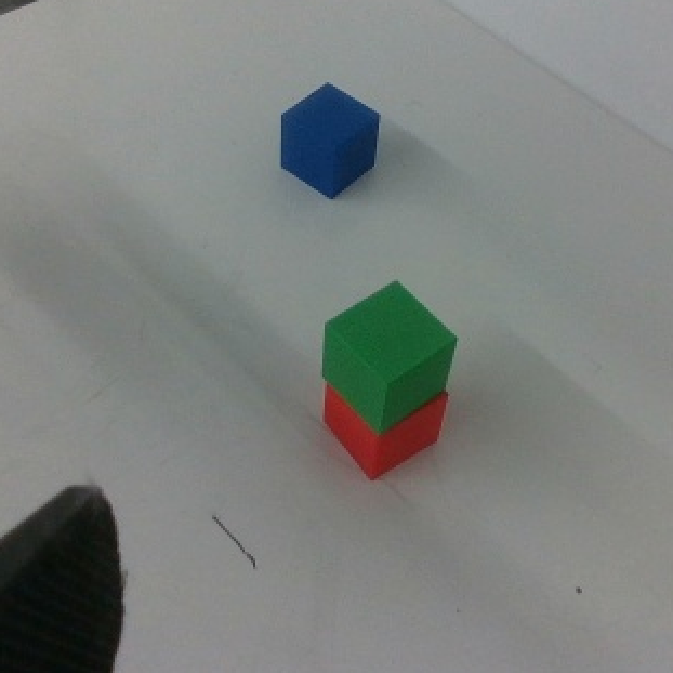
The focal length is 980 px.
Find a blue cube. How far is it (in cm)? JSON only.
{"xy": [327, 122], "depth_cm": 66.5}
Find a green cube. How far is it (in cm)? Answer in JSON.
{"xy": [390, 345], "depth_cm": 50.2}
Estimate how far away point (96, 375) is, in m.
0.59
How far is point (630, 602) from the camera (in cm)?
53.2
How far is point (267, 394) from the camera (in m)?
0.59
